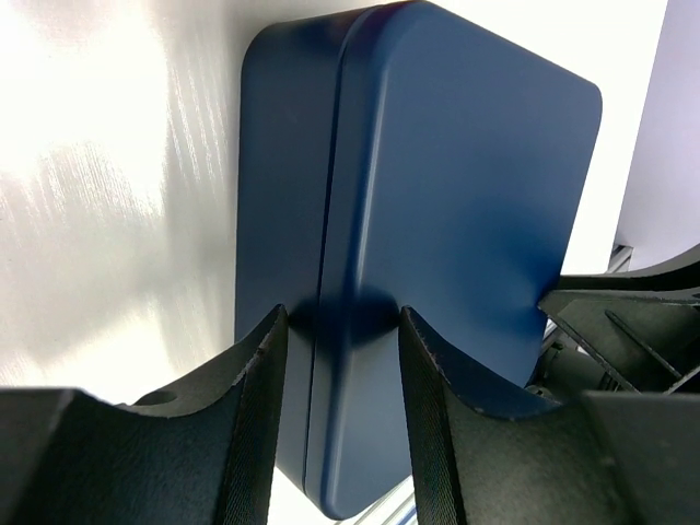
If you measured straight from the spot at pixel column 115, row 63 to the spot at pixel column 457, row 234 with a ruler, what would you get? (in inches)
4.9 inches
Do you think the spot at pixel column 461, row 489 or the spot at pixel column 526, row 81 is closer to the camera?
the spot at pixel column 461, row 489
Find out if the spot at pixel column 457, row 234 is farther than 9.1 inches from the camera
Reply YES or NO.
NO
Say how far the spot at pixel column 384, row 26 is from the spot at pixel column 498, row 393. (in inches)
3.7 inches
Need depth of the spot at pixel column 675, row 205 from the camera. (in inches)
23.6 inches
Along the viewing direction, how far away is the spot at pixel column 384, row 26? (in inches)
4.4 inches
